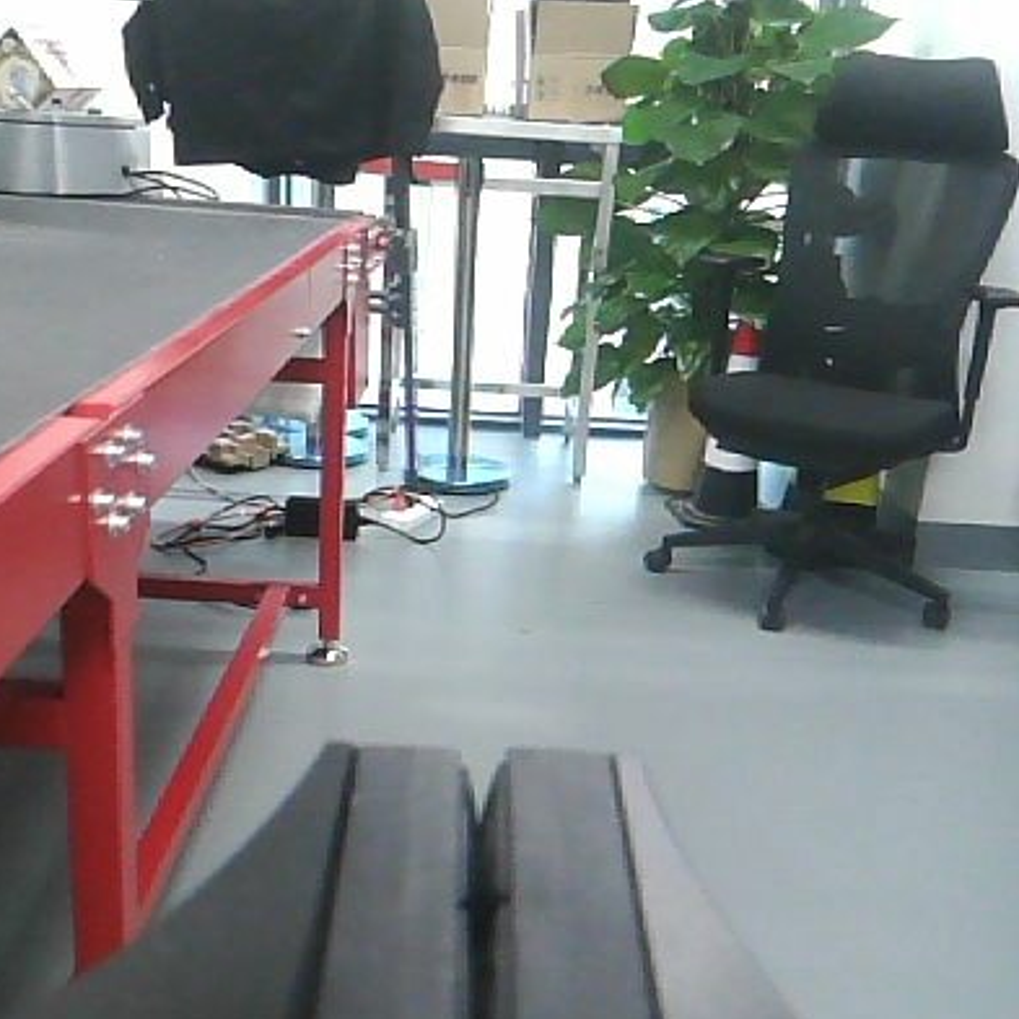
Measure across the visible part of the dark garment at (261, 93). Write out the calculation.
Physical size: about 61.2 cm
Endpoints: (133, 93), (442, 93)
Size in pixels = 442 - 133 = 309 px
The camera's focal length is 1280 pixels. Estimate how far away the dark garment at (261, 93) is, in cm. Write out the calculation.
Distance = focal length * physical size / size in pixels = 1280 * 61.2 / 309 = 253.5 cm
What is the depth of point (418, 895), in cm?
9.5
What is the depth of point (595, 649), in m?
2.544
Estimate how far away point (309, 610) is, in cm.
265.7
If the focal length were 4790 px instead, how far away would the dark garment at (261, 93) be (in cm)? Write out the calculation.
Distance = focal length * physical size / size in pixels = 4790 * 61.2 / 309 = 948.7 cm
